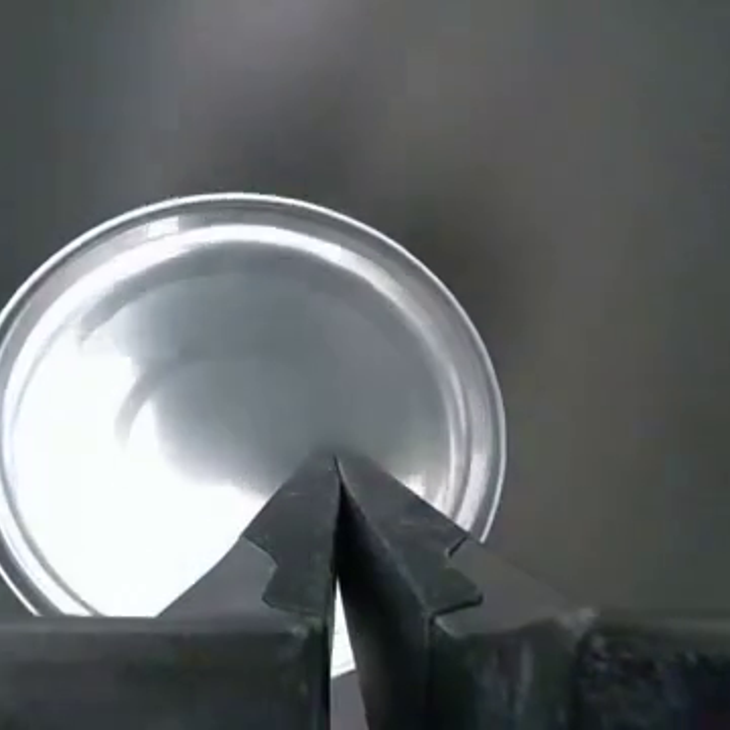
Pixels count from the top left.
left or right to line up w/ the silver round tin lid at pixel column 232, row 398?
left
Determine the axial distance between the fingertips and the silver round tin lid at pixel column 232, row 398. [inches] Roughly is fine. Say it as you would aloud.
one inch
